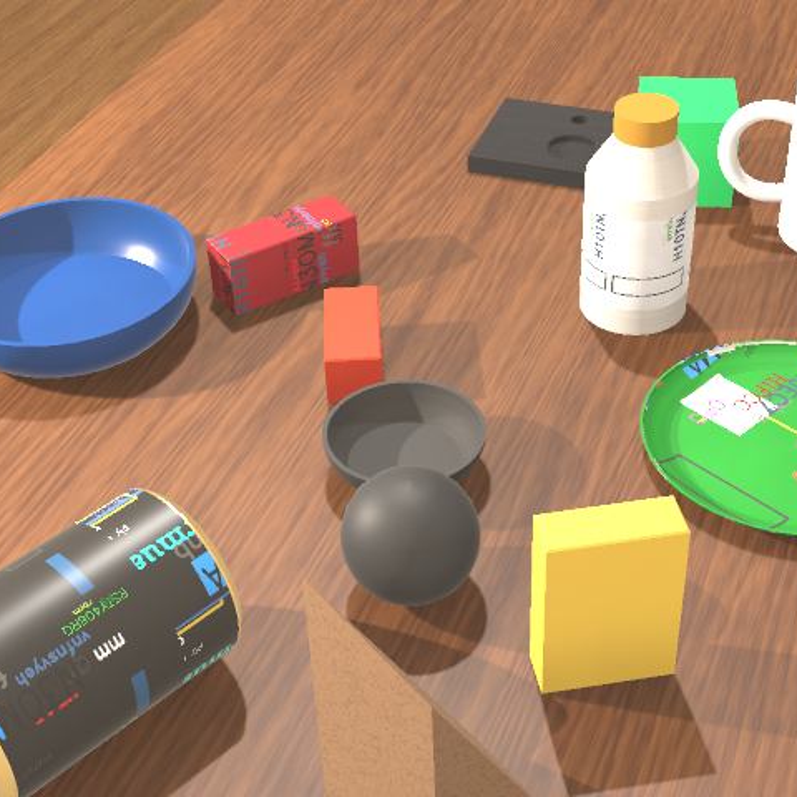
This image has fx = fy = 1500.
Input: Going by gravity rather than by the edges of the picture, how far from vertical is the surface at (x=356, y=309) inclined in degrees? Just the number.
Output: 90
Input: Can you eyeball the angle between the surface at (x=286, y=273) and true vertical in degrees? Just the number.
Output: 0
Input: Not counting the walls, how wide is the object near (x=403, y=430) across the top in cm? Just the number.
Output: 6.9
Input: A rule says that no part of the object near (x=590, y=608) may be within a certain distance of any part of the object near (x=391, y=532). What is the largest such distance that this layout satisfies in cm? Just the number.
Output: 3.3
